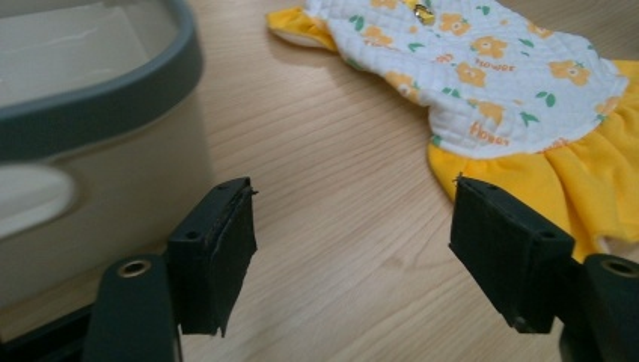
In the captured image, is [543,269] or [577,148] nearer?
[543,269]

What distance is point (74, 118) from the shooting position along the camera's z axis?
0.269ft

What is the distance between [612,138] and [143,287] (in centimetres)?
28.0

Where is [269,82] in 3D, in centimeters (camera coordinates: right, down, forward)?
(-3.7, -7.1, 23.5)

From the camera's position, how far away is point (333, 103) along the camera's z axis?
22.5 cm

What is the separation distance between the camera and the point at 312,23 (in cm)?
26.5

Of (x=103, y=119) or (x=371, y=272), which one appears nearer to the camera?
(x=103, y=119)

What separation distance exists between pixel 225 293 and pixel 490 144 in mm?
187

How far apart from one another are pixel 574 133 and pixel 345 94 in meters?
0.153

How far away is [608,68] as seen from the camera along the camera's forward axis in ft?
0.818

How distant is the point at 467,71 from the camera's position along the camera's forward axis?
9.36 inches

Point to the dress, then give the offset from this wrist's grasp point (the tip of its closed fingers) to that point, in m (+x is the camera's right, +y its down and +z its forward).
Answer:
(498, 83), offset (0.117, -0.077, 0.118)

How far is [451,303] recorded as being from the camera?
14.7cm

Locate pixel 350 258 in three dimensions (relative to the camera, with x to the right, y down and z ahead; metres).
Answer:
(0.015, 0.037, 0.157)

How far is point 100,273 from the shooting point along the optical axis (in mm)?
144

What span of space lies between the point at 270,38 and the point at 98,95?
21.2 cm

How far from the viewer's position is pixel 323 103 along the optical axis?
225 millimetres

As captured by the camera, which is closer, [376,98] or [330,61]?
[376,98]
